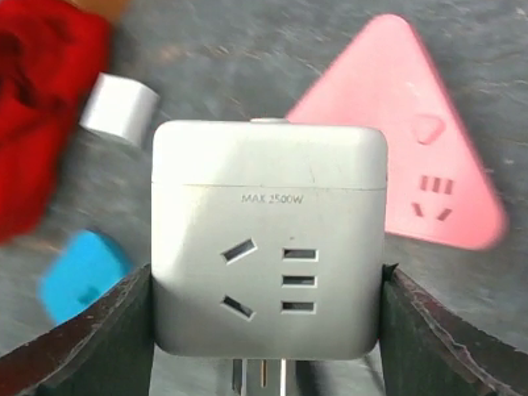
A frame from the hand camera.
**Question:** Compared to the pink triangular power strip, which way vertically is the white cube adapter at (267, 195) in the image, down or up?
**Answer:** Down

**Question:** With an aperture of 13 cm, is the gripper wide enough for the white cube adapter? (yes/no)
**Answer:** Yes

**Question:** Depth from the camera, the white cube adapter as reference: is the pink triangular power strip farther or closer?
**Answer:** Farther

**Question:** Pretend the robot grabs the pink triangular power strip and brings it to the white cube adapter. Does the gripper carry it left or right in the frame?
**Answer:** Left

